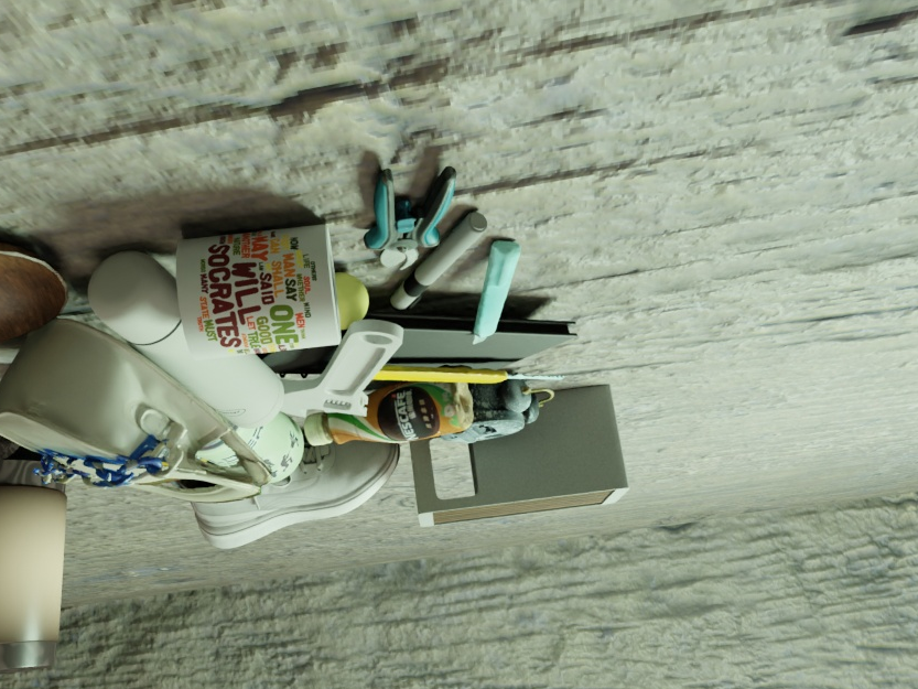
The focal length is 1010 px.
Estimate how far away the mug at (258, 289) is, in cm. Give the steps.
Edge pixels: (177, 289), (335, 289)
Actual span across the view ≈ 10.0 cm
Span in the image = 335 − 177 = 158 px
Distance from the camera = focal length × actual span / span in the image = 1010 × 10.0 / 158 = 63.9 cm
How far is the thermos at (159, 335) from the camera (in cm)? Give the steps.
Edge pixels: (99, 264), (274, 417)
Actual span across the view ≈ 16.4 cm
Span in the image = √((274 − 99)² + (417 − 264)²) = 232 px
Distance from the camera = focal length × actual span / span in the image = 1010 × 16.4 / 232 = 71.4 cm
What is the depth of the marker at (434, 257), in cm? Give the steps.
Edge pixels: (483, 215), (392, 306)
Actual span across the view ≈ 8.9 cm
Span in the image = √((483 − 392)² + (306 − 215)²) = 129 px
Distance from the camera = focal length × actual span / span in the image = 1010 × 8.9 / 129 = 69.7 cm
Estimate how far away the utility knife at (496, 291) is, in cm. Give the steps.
Edge pixels: (506, 238), (483, 341)
Actual span across the view ≈ 7.6 cm
Span in the image = √((506 − 483)² + (341 − 238)²) = 106 px
Distance from the camera = focal length × actual span / span in the image = 1010 × 7.6 / 106 = 72.4 cm
